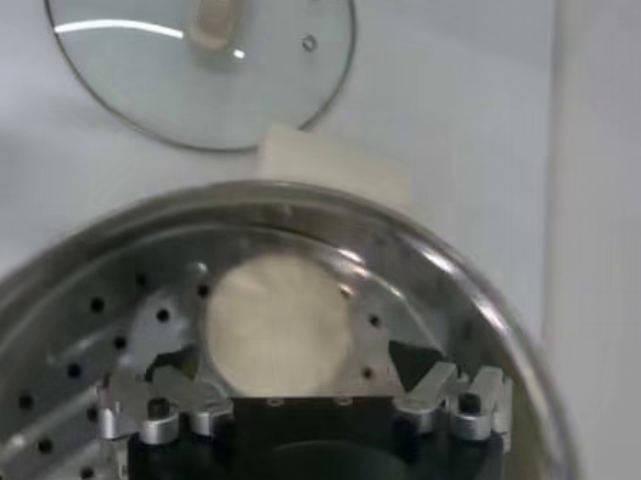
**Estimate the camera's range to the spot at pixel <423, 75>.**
It's about 495 millimeters away.

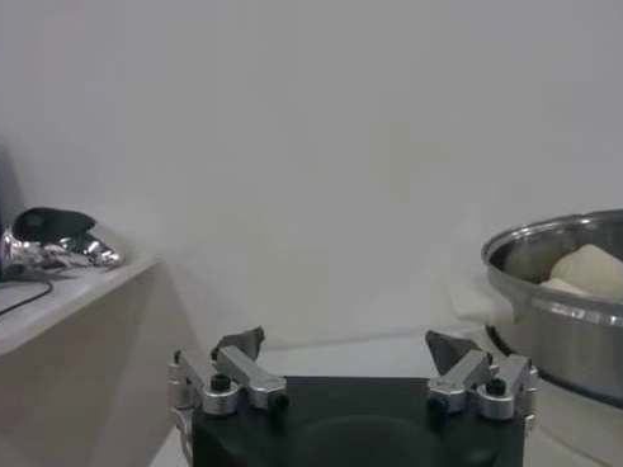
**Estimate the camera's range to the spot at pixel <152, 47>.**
It's about 665 millimeters away.

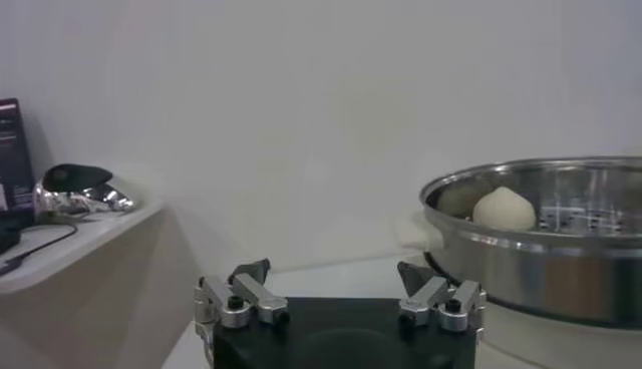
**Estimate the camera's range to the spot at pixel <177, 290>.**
It's about 749 millimeters away.

